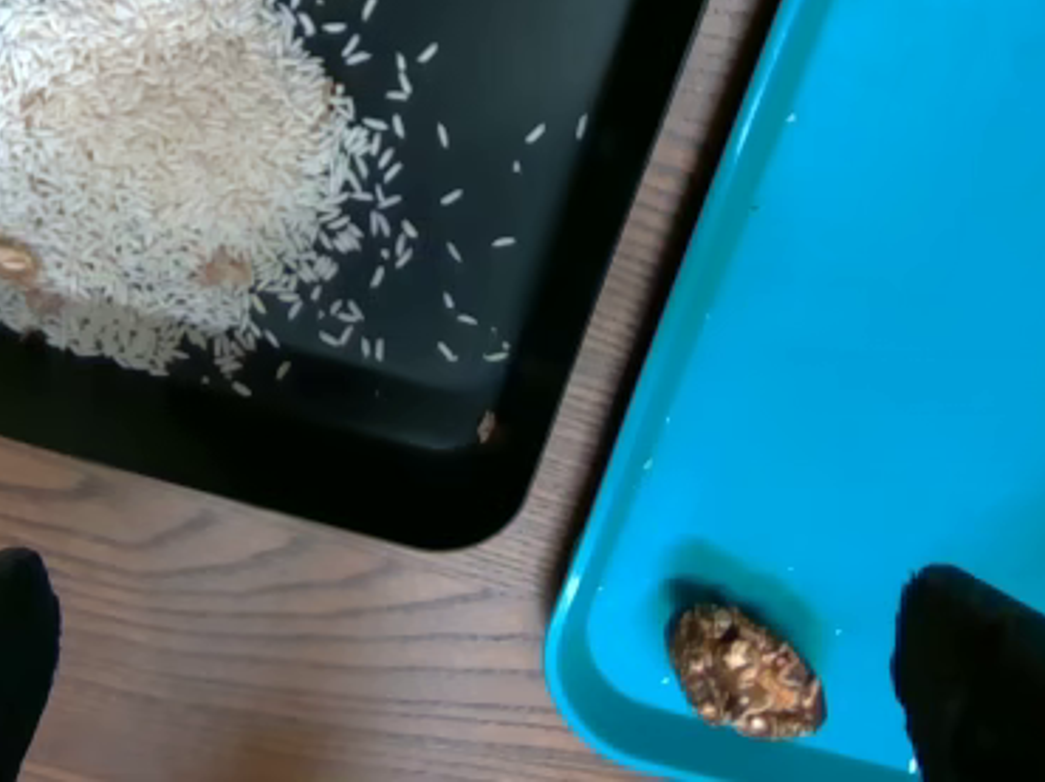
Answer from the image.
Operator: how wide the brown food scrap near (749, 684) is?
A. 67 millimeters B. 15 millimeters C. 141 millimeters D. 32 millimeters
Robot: D.
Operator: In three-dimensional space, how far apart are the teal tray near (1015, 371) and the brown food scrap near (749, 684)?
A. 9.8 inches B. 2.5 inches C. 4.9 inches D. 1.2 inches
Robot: C.
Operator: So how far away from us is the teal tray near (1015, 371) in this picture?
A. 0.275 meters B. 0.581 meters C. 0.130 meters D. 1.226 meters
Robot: A.
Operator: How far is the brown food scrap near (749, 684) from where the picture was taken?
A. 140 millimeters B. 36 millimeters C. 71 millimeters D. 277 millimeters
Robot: D.
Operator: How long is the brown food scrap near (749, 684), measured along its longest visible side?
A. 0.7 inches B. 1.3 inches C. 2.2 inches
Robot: C.
